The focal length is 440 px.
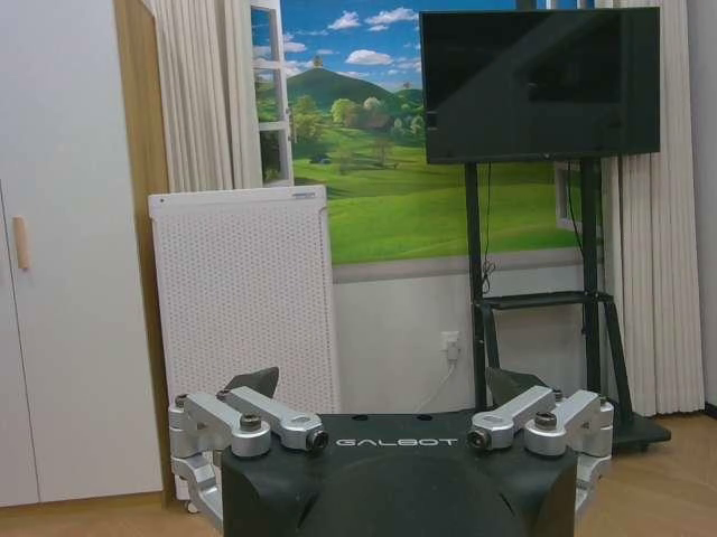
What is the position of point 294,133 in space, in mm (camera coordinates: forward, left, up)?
(1896, 279, 614)

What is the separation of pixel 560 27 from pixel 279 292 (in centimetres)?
146.3

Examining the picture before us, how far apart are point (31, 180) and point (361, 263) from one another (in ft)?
4.00

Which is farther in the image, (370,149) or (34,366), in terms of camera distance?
(370,149)

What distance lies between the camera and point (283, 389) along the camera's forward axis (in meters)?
1.45

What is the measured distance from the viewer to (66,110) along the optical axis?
137.0cm

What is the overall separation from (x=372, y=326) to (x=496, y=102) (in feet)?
3.46

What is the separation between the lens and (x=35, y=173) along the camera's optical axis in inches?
54.20

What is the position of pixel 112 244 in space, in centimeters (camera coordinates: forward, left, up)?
(140.7, 78.9, 10.2)

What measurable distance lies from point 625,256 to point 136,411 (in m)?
2.00

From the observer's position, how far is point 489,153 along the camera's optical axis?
1.69 meters

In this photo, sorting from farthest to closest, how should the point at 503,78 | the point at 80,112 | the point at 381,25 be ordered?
the point at 381,25
the point at 503,78
the point at 80,112

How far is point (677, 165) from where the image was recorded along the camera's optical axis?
184.6 cm

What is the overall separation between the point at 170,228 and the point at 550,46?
154.5cm

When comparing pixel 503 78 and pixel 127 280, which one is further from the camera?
pixel 503 78

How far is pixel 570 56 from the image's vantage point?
5.527ft

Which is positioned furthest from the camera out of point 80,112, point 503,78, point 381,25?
point 381,25

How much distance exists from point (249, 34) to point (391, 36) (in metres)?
0.60

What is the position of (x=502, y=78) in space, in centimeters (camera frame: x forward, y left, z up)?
(166.9, -54.8, 75.4)

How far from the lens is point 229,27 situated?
5.783 feet

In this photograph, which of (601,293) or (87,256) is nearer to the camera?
(87,256)

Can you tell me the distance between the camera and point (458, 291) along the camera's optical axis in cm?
199.5

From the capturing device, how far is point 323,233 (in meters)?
1.43
